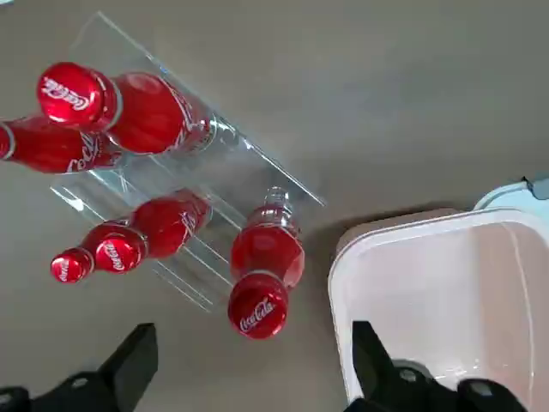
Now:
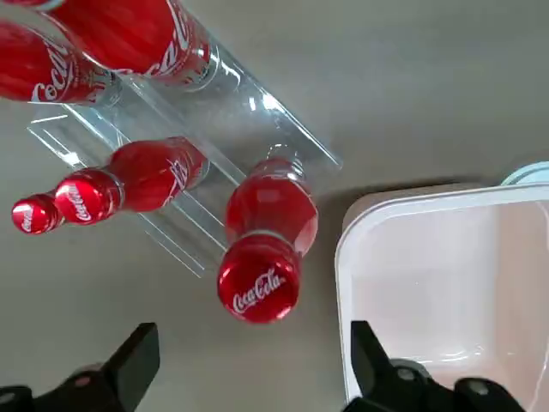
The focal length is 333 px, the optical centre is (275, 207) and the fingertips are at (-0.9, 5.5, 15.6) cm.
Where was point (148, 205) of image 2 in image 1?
[166, 252]
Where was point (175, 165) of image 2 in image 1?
[185, 216]
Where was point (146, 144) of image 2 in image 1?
[160, 201]
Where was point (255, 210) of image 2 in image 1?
[252, 254]
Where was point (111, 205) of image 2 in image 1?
[139, 256]
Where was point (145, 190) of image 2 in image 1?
[163, 240]
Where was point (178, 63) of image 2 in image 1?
[186, 140]
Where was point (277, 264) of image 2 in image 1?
[269, 295]
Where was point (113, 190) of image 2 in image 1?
[141, 243]
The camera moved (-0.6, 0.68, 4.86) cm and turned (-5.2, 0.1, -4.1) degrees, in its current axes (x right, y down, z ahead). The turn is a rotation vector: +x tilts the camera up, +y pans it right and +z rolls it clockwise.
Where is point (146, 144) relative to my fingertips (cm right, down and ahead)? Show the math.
Match in image 1: (160, 201)
Lens distortion: small
Corrected for the turn = (160, 201) rotated by (5.2, -0.1, 4.1) degrees = (160, 162)
Disparity in y = 162 - 144 = 18 px
Pixels from centre = 162 - 207 = -45 px
Depth = (focal length × move down - pixels from centre × move ahead) / disparity = (333 × 0.68 - (-45) × 4.86) / 18 = (226.44 - (-218.7)) / 18 = 445.14 / 18 = 24.7 cm
Right of the camera = (x - centre x) × depth / focal length = (146 - 275) × 24.7 / 333 = -9.6 cm
Down from the camera = (y - centre y) × depth / focal length = (144 - 207) × 24.7 / 333 = -4.7 cm
Offset = (right, down, depth) - fingertips = (-9.6, -4.7, 24.7) - (-0.9, 5.5, 15.6) = (-8.7, -10.2, 9.1) cm
Between the fingers? no
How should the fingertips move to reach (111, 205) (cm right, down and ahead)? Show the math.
Match in image 1: (139, 256)
Lens distortion: small
Corrected for the turn = (139, 256) rotated by (5.2, -0.1, 4.1) degrees = (137, 216)
Disparity in x = 137 - 111 = 26 px
Pixels from centre = 137 - 275 = -138 px
Depth = (focal length × move right - pixels from centre × move ahead) / disparity = (333 × (-0.6) - (-138) × 4.86) / 26 = (-199.8 - (-670.68)) / 26 = 470.88 / 26 = 18.1 cm
Right of the camera = (x - centre x) × depth / focal length = (111 - 275) × 18.1 / 333 = -8.9 cm
Down from the camera = (y - centre y) × depth / focal length = (205 - 207) × 18.1 / 333 = -0.1 cm
Offset = (right, down, depth) - fingertips = (-8.9, -0.1, 18.1) - (-0.9, 5.5, 15.6) = (-8.0, -5.6, 2.5) cm
Between the fingers? no
